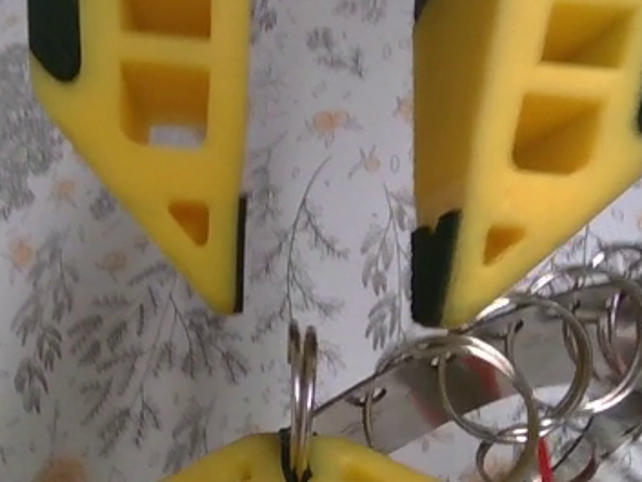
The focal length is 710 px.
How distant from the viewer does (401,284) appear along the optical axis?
13.48 inches

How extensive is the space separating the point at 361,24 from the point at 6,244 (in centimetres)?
25.1

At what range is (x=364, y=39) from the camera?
1.385 feet

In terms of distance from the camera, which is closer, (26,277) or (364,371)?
(364,371)

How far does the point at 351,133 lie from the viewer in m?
0.391

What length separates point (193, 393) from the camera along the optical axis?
340mm

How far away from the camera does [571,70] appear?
86 millimetres

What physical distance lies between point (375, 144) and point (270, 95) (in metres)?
0.077

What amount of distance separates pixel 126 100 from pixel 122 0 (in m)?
0.012

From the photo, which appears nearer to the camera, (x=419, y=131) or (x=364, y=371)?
(x=419, y=131)

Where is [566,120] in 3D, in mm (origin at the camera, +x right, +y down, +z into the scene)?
(32, -16, 94)

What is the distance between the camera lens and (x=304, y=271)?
0.357 metres

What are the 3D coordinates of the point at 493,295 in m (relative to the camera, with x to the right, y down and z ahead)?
(0.022, 0.007, 0.093)

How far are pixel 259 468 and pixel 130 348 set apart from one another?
0.293m

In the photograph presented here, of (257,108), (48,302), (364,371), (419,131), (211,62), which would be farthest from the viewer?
(257,108)

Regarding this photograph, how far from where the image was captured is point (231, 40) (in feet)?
0.268

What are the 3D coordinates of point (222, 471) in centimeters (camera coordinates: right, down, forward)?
(-1.1, 2.6, 8.1)

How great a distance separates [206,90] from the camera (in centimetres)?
8.8

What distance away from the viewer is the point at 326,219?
1.211 ft

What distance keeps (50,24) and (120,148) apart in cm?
1.6

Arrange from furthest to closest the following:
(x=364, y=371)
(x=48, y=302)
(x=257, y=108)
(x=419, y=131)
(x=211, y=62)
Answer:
(x=257, y=108), (x=48, y=302), (x=364, y=371), (x=419, y=131), (x=211, y=62)

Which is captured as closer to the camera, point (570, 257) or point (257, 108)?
point (570, 257)
